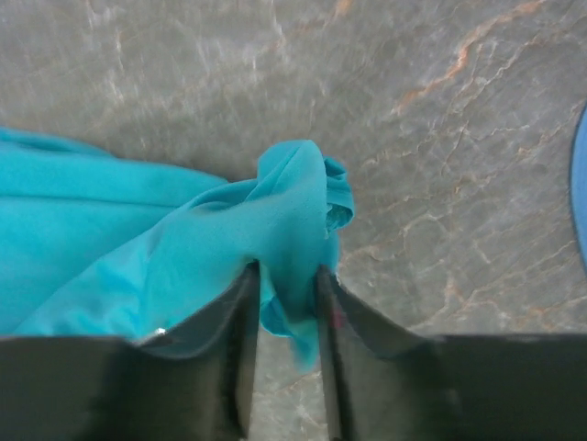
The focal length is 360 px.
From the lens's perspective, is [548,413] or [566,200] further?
[566,200]

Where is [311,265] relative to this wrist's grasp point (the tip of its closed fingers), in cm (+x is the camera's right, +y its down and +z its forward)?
(1.0, -0.2, 0.5)

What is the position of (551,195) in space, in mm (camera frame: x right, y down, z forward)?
(222, -22, 302)

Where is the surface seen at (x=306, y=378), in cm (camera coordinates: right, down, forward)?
(1.2, 12.4, 28.2)

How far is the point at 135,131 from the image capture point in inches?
11.62

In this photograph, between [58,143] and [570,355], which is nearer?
[570,355]

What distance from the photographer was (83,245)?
0.879 ft

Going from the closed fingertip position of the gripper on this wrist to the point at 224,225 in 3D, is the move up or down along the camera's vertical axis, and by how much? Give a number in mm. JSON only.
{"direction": "up", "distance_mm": 19}

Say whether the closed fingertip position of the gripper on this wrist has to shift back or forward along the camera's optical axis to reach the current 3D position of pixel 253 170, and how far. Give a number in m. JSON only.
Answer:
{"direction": "forward", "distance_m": 0.147}

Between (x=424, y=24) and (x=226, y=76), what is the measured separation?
7.07 inches

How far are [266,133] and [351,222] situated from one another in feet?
0.335

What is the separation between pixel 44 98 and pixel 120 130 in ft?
0.227

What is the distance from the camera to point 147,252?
231 millimetres

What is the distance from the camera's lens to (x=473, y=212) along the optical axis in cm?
29.8

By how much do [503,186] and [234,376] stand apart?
11.92 inches

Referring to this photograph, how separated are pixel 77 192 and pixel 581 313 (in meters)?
0.416

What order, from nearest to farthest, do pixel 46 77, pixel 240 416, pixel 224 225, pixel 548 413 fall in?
pixel 548 413, pixel 240 416, pixel 224 225, pixel 46 77

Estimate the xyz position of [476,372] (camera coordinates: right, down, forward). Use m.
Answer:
(0.017, 0.014, 0.032)

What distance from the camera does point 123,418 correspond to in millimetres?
35

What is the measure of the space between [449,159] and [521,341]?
0.297 metres

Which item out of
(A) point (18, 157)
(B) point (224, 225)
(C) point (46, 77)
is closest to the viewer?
(B) point (224, 225)

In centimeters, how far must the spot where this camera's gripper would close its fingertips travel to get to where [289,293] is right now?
1.2

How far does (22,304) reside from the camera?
0.267 m

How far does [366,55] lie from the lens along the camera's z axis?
30.7 cm

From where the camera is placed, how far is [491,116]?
0.306 meters

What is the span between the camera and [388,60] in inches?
12.12

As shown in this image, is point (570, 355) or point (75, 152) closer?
point (570, 355)
